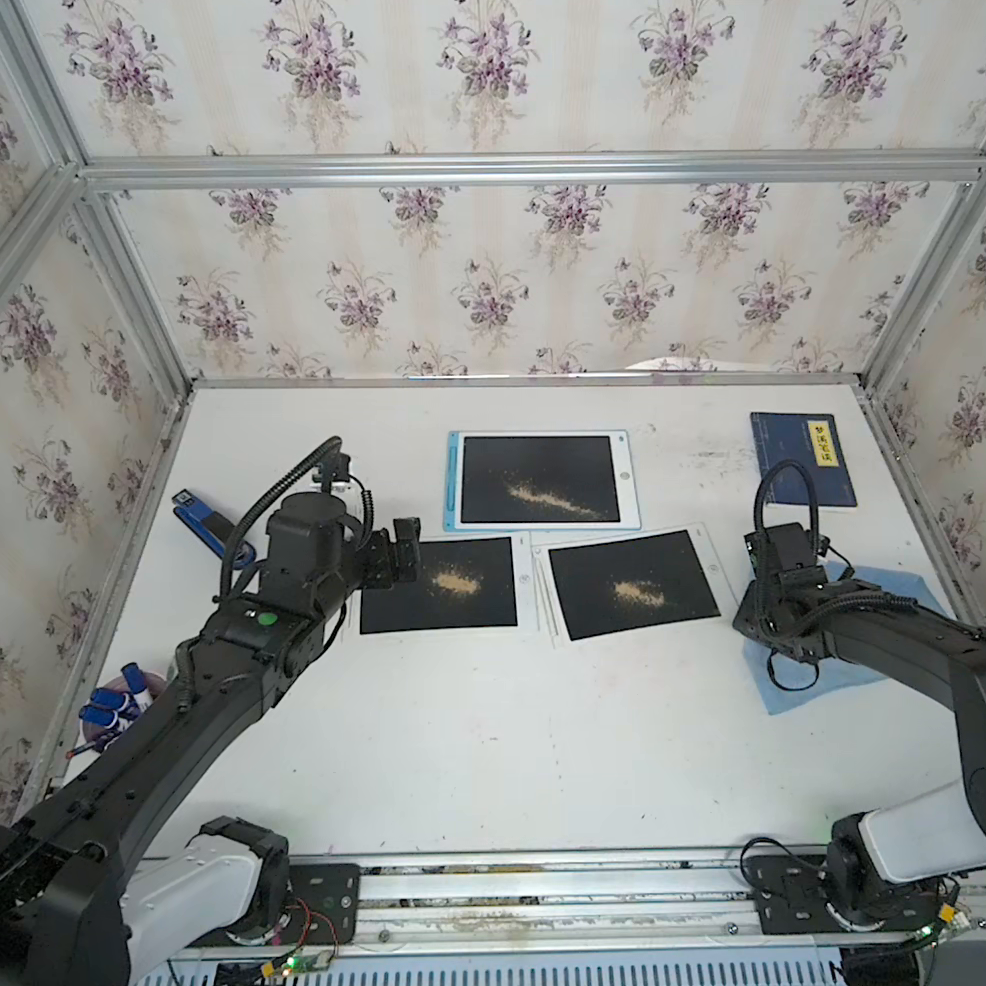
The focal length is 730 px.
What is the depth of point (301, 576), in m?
0.619
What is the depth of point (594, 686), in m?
0.909
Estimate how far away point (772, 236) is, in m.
1.093
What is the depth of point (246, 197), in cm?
102.5
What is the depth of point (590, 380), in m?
1.283
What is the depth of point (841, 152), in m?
0.984
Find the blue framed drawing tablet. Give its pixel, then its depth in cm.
(497, 482), 109.8 cm
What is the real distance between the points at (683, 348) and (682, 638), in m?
0.530
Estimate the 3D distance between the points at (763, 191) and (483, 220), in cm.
40.2
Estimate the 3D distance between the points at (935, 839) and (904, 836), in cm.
4.4
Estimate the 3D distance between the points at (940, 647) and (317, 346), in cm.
99.8
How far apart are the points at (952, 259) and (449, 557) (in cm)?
85.0
